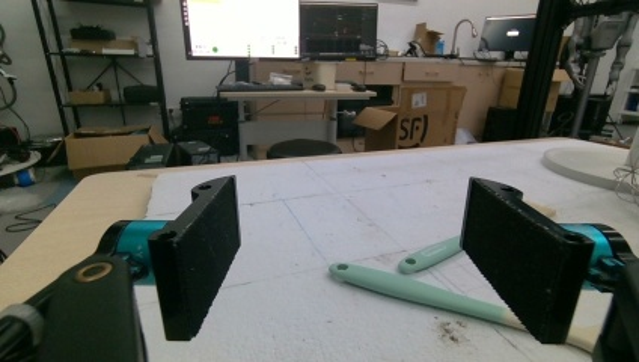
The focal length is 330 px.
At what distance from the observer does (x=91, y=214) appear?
1.140 feet

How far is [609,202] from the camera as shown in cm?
35.2

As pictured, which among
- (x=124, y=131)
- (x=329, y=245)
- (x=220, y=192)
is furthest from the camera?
(x=124, y=131)

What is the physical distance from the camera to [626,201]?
1.169 ft

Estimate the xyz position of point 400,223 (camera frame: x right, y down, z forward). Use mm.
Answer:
(73, 40, 299)

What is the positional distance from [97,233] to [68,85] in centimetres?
308.1

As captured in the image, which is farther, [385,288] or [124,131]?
[124,131]

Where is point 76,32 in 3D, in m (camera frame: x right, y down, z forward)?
(-1.842, -1.119, 2.452)

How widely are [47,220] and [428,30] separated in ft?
11.699

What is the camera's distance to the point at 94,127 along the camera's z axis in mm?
2763

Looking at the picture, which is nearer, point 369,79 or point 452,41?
point 369,79

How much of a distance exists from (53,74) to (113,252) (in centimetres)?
300.3

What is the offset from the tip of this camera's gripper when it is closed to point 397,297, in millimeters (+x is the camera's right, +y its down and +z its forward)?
(39, 66, 89)

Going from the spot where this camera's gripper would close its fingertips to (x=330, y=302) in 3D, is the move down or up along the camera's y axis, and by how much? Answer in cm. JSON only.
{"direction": "down", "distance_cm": 6.7}

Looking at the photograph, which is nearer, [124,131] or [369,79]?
[124,131]

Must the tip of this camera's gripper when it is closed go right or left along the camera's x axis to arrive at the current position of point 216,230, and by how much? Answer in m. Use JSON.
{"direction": "left", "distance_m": 0.037}

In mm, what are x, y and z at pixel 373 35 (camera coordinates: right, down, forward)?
(324, -880, 1980)

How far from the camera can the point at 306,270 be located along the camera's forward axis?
22.9cm

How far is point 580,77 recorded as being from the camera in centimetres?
284.3

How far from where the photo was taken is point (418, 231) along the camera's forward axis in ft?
0.934

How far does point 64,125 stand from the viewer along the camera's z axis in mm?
2502

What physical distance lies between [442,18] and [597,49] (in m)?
1.379

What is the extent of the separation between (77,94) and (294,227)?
9.838 ft

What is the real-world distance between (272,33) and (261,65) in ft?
0.906

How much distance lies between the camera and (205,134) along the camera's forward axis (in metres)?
2.733

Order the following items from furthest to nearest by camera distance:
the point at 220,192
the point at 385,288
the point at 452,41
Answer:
the point at 452,41 → the point at 385,288 → the point at 220,192

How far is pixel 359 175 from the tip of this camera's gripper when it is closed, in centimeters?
31.6
